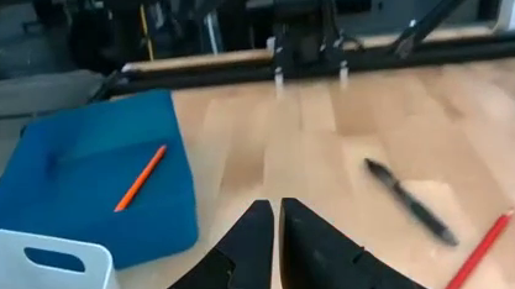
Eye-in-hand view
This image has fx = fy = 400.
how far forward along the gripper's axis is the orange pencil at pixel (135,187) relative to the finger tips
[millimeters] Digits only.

313

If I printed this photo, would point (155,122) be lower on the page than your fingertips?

no

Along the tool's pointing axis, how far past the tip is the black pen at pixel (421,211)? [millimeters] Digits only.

224

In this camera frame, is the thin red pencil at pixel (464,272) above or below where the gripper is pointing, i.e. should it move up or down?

down

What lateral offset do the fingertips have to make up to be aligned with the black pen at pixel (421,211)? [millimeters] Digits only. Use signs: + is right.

154

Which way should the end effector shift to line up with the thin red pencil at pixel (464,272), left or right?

right

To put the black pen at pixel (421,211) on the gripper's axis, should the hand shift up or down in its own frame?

down

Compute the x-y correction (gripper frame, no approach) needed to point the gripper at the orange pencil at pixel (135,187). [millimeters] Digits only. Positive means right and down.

-129, 141

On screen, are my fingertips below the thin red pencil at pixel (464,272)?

no

